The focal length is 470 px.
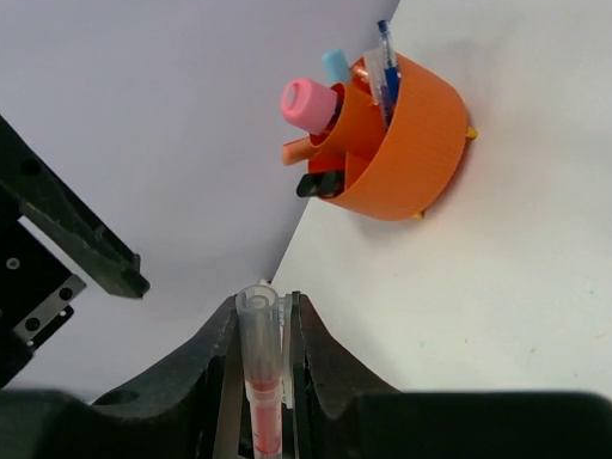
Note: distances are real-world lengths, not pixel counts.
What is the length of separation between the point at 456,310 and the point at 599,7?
0.809 feet

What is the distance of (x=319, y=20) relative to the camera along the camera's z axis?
2.082 feet

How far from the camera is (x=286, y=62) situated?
0.64m

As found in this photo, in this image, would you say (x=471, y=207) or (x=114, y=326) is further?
(x=114, y=326)

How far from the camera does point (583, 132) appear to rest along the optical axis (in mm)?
332

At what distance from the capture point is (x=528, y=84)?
1.284 feet

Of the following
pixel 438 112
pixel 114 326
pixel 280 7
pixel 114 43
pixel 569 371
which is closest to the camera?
pixel 569 371

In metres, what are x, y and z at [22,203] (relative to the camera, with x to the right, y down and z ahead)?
(-0.117, -0.011, 0.189)

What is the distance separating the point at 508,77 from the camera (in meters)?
0.41

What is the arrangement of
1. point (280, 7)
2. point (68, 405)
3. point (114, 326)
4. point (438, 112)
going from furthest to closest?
1. point (114, 326)
2. point (280, 7)
3. point (438, 112)
4. point (68, 405)

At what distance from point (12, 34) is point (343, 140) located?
418 mm

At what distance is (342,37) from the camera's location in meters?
0.65

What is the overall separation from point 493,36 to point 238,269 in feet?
1.55

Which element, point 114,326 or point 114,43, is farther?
point 114,326

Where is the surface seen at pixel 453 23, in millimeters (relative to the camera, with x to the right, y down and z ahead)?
(157, -219, 514)

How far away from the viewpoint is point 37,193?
0.19 m

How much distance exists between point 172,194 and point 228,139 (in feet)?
0.37

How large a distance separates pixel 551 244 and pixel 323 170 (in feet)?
0.73

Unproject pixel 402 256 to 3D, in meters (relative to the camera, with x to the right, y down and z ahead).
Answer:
(0.094, 0.027, 0.468)

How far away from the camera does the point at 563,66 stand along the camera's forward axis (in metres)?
0.37

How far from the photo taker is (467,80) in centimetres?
46.1

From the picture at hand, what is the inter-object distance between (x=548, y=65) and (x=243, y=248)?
0.48 meters

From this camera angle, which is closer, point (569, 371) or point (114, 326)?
point (569, 371)
